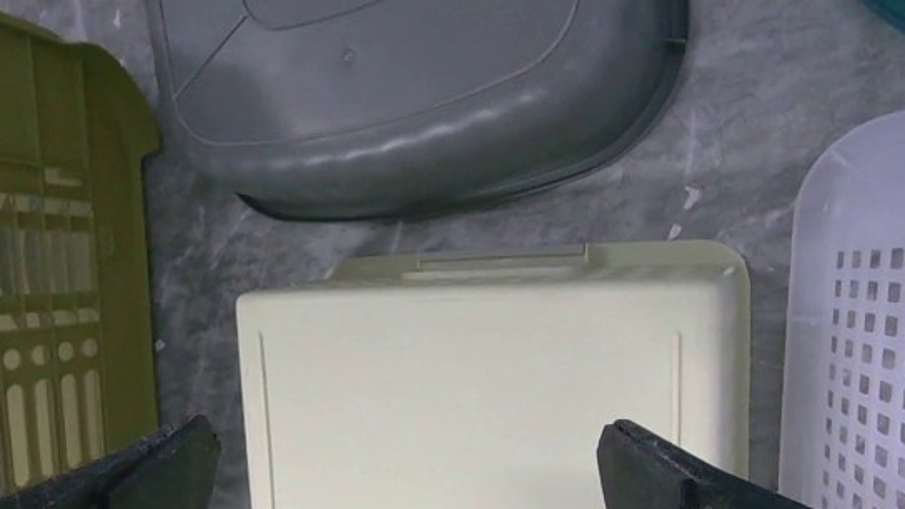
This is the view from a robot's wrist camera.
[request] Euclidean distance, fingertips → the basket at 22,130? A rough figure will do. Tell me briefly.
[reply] Something like 11 inches.
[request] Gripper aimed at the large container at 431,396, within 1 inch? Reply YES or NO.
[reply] NO.
